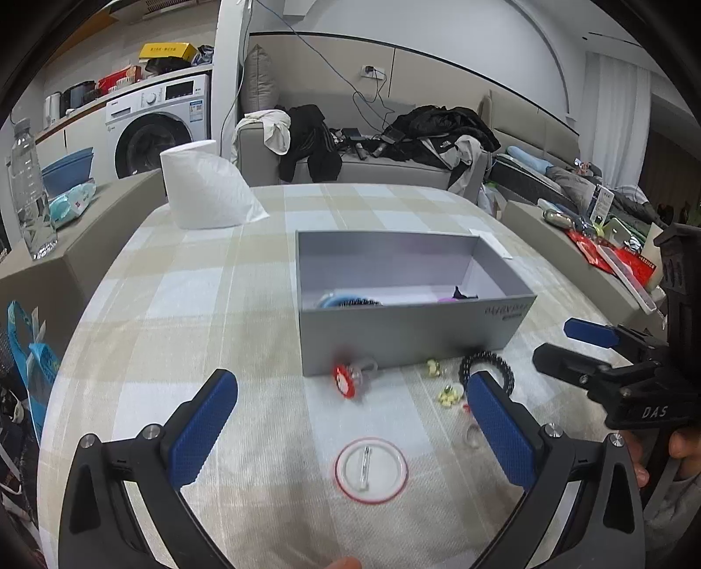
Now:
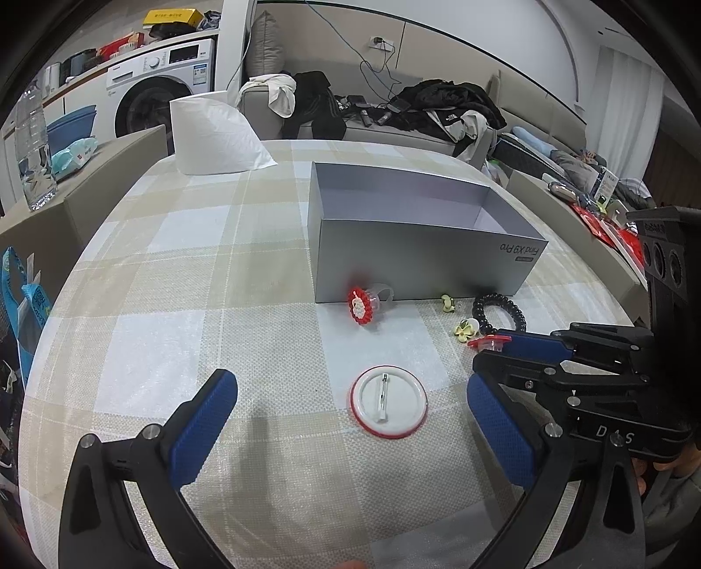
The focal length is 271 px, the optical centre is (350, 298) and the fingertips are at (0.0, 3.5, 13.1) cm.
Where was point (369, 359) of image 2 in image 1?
[353, 431]
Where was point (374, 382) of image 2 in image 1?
[357, 455]
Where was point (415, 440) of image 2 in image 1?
[394, 505]
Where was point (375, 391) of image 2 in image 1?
[358, 462]
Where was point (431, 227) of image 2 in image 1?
[413, 306]
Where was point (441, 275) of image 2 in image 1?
[426, 342]
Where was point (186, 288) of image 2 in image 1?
[183, 359]
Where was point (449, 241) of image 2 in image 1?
[432, 315]
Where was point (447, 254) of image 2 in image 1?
[431, 325]
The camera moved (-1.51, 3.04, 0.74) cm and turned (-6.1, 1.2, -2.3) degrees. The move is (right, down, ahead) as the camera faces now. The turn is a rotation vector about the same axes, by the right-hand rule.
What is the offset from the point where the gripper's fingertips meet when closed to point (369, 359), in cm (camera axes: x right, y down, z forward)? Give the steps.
Match in image 1: (353, 431)
Lens distortion: too large to triangulate
Depth by eye ≈ 15.4 cm
Right of the camera = (x − centre x) × depth / focal length = (369 − 350) × 15.4 / 271 = 1.1 cm
Down from the camera = (y − centre y) × depth / focal length = (359 − 298) × 15.4 / 271 = 3.5 cm
From the fingertips = (right, down, depth) − fingertips = (1.1, 3.5, 15.4) − (0.0, 3.5, 13.1) = (1.1, 0.0, 2.3) cm
Between the fingers? no
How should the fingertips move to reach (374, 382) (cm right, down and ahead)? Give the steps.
Match in image 1: (357, 455)
Lens distortion: too large to triangulate
Depth by eye ≈ 14.3 cm
Right of the camera ≈ 1.3 cm
Down from the camera ≈ 4.6 cm
From the fingertips = (right, down, depth) − fingertips = (1.3, 4.6, 14.3) − (0.0, 3.5, 13.1) = (1.3, 1.1, 1.2) cm
Between the fingers? maybe
